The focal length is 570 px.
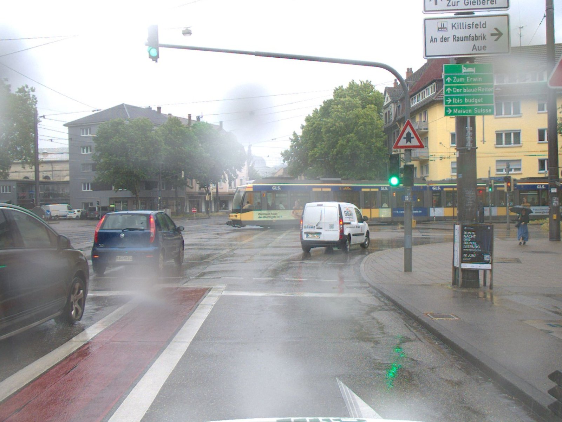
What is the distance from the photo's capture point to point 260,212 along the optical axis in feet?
128

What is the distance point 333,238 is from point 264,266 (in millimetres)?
4905

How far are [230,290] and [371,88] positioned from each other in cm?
502

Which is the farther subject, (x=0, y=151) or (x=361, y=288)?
(x=0, y=151)

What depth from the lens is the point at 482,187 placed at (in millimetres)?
11501

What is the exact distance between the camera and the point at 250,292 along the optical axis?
10723 millimetres

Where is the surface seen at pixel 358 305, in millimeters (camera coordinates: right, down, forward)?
(1294, 1507, 9473)

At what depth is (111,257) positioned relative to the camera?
42.0ft

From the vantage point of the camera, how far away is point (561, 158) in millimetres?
54028

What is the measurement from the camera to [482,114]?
37.1ft

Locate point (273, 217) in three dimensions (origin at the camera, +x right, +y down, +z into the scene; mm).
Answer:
(-516, 413, 39411)

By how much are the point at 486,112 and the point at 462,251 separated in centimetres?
272

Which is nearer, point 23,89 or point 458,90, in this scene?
point 458,90

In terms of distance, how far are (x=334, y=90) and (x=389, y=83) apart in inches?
46.2

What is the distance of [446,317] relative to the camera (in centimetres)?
792

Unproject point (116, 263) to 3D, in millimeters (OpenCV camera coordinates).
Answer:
(-3683, 1129, 12791)

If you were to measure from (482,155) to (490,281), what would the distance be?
2.48 m

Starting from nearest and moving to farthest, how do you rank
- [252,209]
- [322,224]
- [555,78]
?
[555,78], [322,224], [252,209]

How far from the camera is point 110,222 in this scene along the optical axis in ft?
42.2

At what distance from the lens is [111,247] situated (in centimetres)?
1280

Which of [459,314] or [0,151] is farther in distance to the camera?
[0,151]

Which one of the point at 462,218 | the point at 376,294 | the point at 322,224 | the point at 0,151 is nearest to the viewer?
the point at 376,294

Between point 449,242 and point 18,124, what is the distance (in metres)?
73.5
